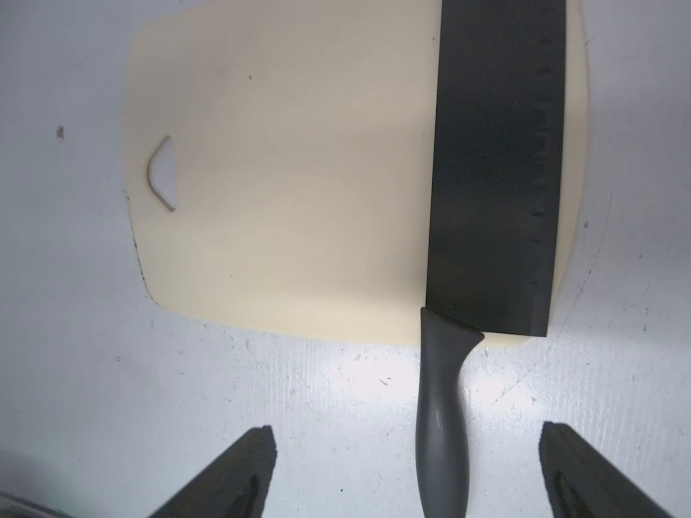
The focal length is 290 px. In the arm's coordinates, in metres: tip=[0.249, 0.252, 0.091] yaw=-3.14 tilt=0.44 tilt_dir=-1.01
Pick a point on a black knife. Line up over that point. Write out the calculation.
Black knife: pixel (496, 170)
Going straight down, the gripper lands at: (409, 342)
Offset right in the picture ≈ 0.042 m
Offset up in the picture ≈ 0.089 m
Picture right, in the arm's axes = (cos(yaw), sin(yaw)) = (cos(-3.14), sin(-3.14)) = (-1.000, -0.002)
Picture up, in the arm's axes = (-sin(yaw), cos(yaw)) = (0.002, -1.000)
Move = offset right · picture right + offset up · picture up = 0.042 · (-1.000, -0.002) + 0.089 · (0.002, -1.000) = (-0.042, -0.089) m
Target = tip + move = (0.249, 0.252) + (-0.042, -0.089) = (0.207, 0.163) m
Distance to move = √((-0.042)² + (-0.089)²) = 0.098 m
Lined up already (within 0.02 m)? 0.098 ≥ 0.02, so no
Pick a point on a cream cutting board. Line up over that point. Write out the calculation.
Cream cutting board: pixel (286, 192)
Going straight down, the gripper lands at: (409, 342)
Offset right in the picture ≈ -0.078 m
Offset up in the picture ≈ 0.082 m
Picture right, in the arm's axes = (cos(yaw), sin(yaw)) = (cos(-3.14), sin(-3.14)) = (-1.000, -0.002)
Picture up, in the arm's axes = (-sin(yaw), cos(yaw)) = (0.002, -1.000)
Move = offset right · picture right + offset up · picture up = -0.078 · (-1.000, -0.002) + 0.082 · (0.002, -1.000) = (0.078, -0.082) m
Target = tip + move = (0.249, 0.252) + (0.078, -0.082) = (0.327, 0.170) m
Distance to move = √(0.078² + (-0.082)²) = 0.113 m
Lined up already (within 0.02 m)? 0.113 ≥ 0.02, so no
